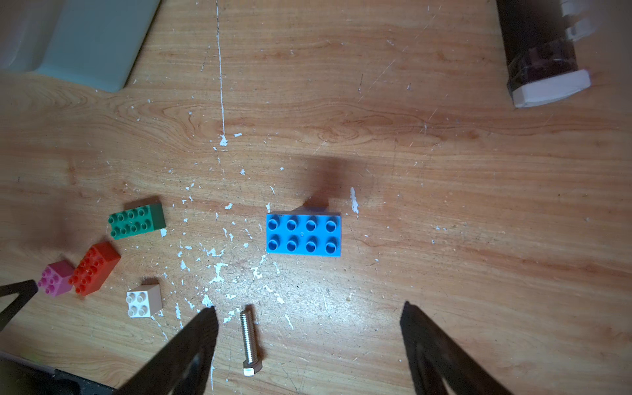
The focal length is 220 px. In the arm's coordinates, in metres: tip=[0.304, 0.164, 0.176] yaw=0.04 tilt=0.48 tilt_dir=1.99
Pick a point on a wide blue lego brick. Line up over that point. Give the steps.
Wide blue lego brick: at (308, 233)
Going straight down, the gripper lands at: (331, 257)
Offset right in the image ~ -0.019 m
Offset up in the image ~ 0.018 m
Image right, in the arm's axes = (cos(yaw), sin(yaw)) = (cos(0.04), sin(0.04)) = (0.999, 0.040)
Image up, in the arm's axes = (-sin(yaw), cos(yaw)) = (-0.040, 0.999)
Move = offset right * image right + offset up * image up = -0.019 * (0.999, 0.040) + 0.018 * (-0.040, 0.999) = (-0.020, 0.017) m
Goal = tip + move = (0.304, 0.164) + (-0.020, 0.017) = (0.284, 0.181) m
Distance to move = sqrt((-0.020)**2 + 0.017**2) = 0.026 m
Lined up before moving (within 0.02 m)? 0.026 >= 0.02, so no
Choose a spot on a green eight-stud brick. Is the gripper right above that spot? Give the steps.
Green eight-stud brick: at (141, 220)
Going straight down, the gripper lands at: (331, 257)
Offset right in the image ~ -0.247 m
Offset up in the image ~ 0.015 m
Image right, in the arm's axes = (cos(yaw), sin(yaw)) = (cos(0.04), sin(0.04)) = (0.999, 0.040)
Image up, in the arm's axes = (-sin(yaw), cos(yaw)) = (-0.040, 0.999)
Move = offset right * image right + offset up * image up = -0.247 * (0.999, 0.040) + 0.015 * (-0.040, 0.999) = (-0.247, 0.005) m
Goal = tip + move = (0.304, 0.164) + (-0.247, 0.005) = (0.057, 0.169) m
Distance to move = sqrt((-0.247)**2 + 0.005**2) = 0.247 m
Lined up (within 0.02 m)? 0.247 >= 0.02, so no
